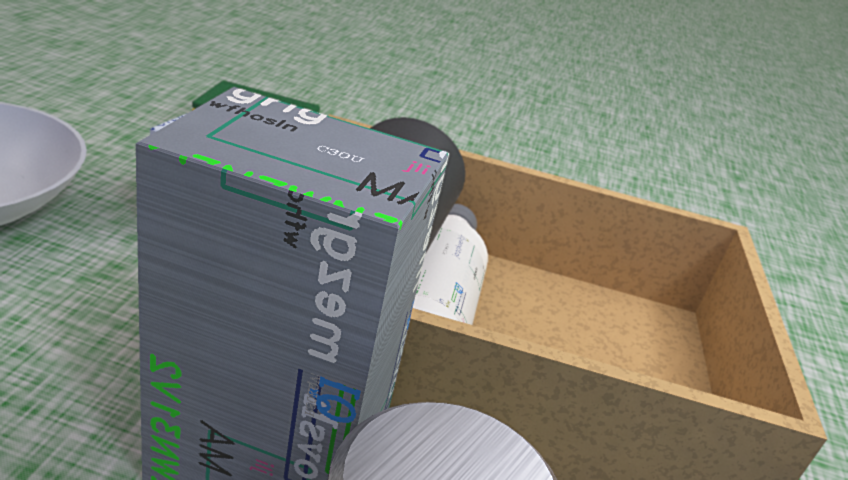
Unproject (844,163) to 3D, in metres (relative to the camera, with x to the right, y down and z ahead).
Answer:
(0.513, -0.093, 0.875)

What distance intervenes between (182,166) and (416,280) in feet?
0.351

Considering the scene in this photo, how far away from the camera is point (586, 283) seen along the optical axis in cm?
52.6

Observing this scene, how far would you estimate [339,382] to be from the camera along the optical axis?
0.258 metres

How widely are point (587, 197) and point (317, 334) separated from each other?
0.293 metres

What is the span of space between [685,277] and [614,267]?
0.162 feet

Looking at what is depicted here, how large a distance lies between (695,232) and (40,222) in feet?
1.426

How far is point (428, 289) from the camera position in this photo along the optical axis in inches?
15.07

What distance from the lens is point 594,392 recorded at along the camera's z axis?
0.334 metres

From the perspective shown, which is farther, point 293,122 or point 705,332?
point 705,332

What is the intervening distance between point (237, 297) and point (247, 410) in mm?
53

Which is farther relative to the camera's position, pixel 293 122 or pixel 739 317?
pixel 739 317

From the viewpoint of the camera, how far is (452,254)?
16.46 inches

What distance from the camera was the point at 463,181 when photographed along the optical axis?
435 millimetres

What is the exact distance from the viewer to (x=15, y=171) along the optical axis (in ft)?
1.637

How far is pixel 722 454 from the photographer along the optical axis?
336 millimetres

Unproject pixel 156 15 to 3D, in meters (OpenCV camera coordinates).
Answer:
(-0.313, -0.263, 0.840)

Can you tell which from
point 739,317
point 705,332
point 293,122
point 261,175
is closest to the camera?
point 261,175

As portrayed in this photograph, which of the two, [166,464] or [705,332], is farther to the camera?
[705,332]

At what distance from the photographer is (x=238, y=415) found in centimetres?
28.1

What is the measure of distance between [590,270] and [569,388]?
0.653 ft

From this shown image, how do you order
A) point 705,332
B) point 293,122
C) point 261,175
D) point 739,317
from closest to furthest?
point 261,175 → point 293,122 → point 739,317 → point 705,332

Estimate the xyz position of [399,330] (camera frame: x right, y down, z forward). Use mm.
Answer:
(-10, 37, 295)
